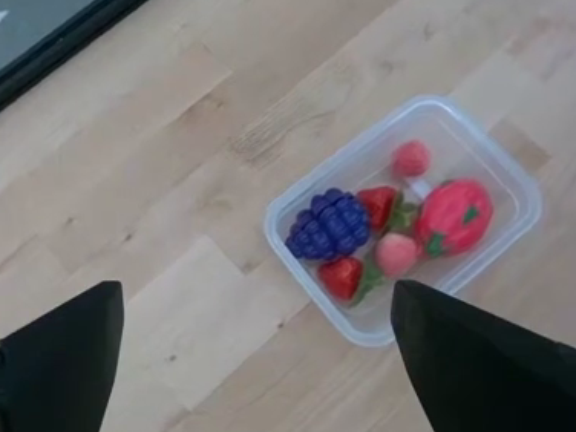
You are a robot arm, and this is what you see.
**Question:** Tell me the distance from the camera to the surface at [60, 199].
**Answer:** around 390 millimeters

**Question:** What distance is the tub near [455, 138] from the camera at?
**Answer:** around 401 millimeters

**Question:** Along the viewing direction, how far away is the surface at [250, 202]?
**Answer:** around 404 millimeters

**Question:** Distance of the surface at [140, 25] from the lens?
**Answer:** around 442 millimeters

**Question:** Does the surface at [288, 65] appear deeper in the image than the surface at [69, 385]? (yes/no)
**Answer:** yes

